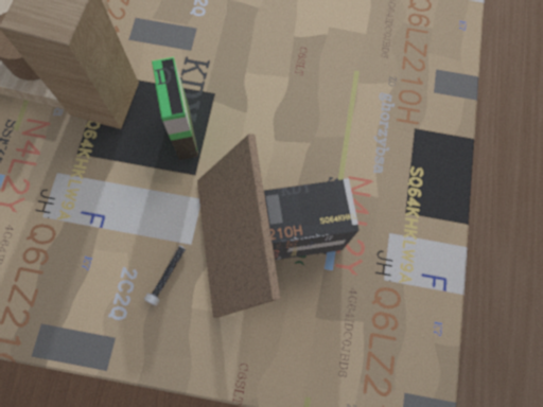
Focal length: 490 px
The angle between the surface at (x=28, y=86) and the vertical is 87 degrees.
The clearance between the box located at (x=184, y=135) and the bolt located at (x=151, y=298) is 8 cm.
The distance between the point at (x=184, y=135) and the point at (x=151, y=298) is 14 cm.
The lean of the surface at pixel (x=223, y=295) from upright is 30 degrees.
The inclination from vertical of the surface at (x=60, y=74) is 0 degrees.
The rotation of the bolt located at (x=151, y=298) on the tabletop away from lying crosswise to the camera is 62 degrees.
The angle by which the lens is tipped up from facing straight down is 16 degrees.
